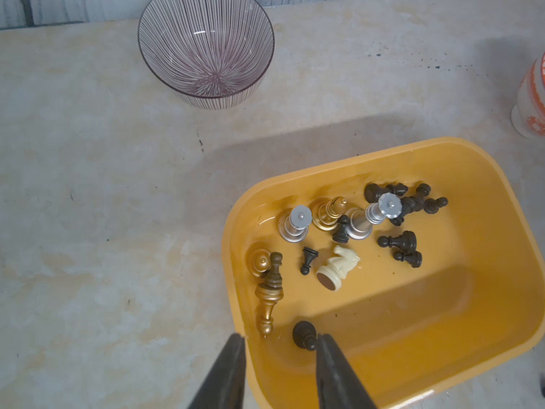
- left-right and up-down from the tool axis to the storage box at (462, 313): 18.3 cm to the right and 10.7 cm down
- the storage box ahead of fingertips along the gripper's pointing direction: 10.0 cm
